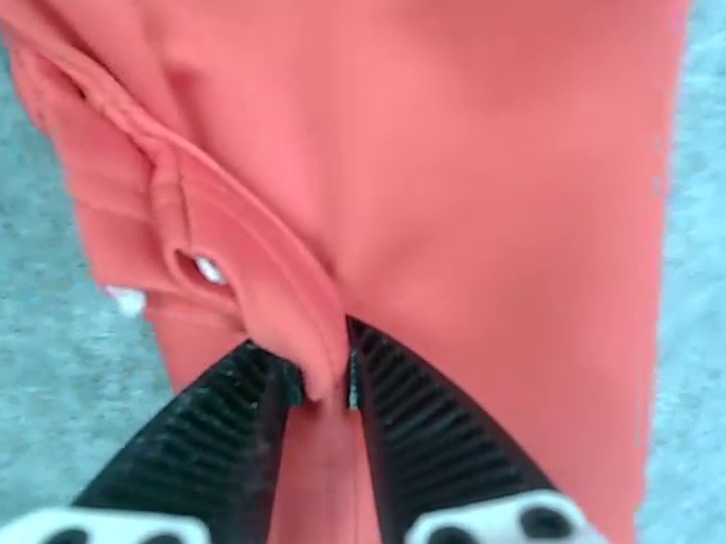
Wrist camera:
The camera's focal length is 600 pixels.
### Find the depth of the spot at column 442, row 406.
~0.102m

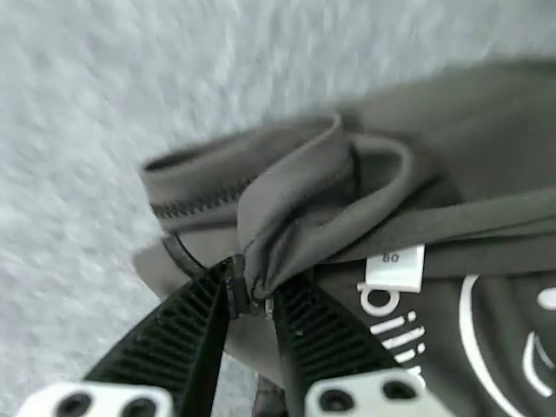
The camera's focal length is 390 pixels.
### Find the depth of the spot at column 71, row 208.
~0.140m

